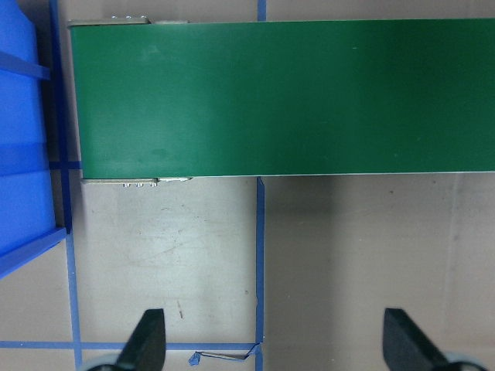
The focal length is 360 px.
Projected onto the approach axis, the distance from the fingertips to the blue bin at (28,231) comes to 22.2 cm.
Seen from the wrist camera, the blue bin is offset from the fingertips by 25.2 cm to the left.
